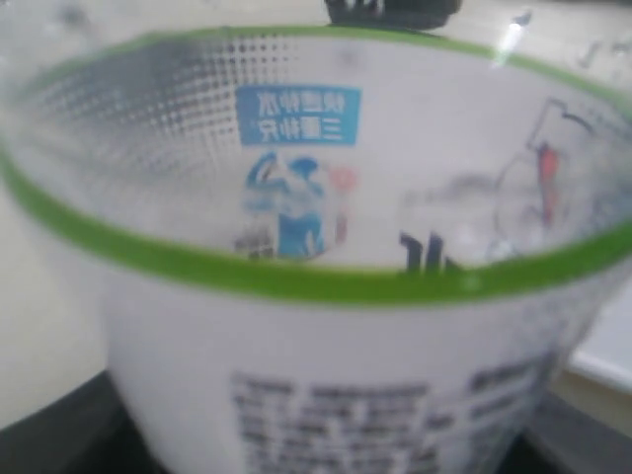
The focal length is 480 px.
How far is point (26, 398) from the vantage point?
0.593ft

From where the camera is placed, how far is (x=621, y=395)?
18.8 centimetres

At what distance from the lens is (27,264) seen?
235 mm

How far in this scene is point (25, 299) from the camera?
218mm

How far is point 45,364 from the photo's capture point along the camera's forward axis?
19.2cm

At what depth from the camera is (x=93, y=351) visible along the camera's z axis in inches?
7.81

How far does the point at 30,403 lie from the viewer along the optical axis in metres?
0.179
